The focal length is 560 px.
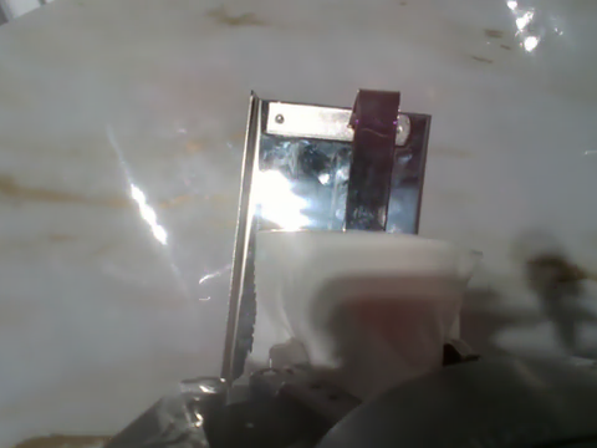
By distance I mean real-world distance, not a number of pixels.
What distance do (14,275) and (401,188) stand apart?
221mm

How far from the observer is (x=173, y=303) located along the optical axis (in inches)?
12.24

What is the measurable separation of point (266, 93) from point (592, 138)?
7.48 inches

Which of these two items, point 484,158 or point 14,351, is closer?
point 14,351

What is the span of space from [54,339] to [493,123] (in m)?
0.276

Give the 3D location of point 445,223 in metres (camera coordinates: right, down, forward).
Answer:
(0.084, 0.000, 0.326)

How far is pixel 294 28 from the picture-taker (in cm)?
32.4

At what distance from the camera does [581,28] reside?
34.0 cm

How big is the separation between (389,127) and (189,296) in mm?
143

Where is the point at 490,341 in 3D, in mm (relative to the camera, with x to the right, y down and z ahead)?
(108, 67, 326)

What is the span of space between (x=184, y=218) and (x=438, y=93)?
0.531 feet

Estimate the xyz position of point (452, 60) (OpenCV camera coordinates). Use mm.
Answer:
(88, -94, 332)

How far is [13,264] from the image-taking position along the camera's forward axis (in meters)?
0.304

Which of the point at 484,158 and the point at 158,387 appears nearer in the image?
the point at 158,387

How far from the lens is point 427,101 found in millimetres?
329

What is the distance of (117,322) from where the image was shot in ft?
1.009

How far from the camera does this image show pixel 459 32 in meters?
0.333

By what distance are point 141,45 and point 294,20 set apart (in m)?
0.088

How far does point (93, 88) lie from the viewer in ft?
1.023

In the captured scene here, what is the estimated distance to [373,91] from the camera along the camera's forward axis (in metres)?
0.265

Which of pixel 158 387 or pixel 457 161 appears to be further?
pixel 457 161
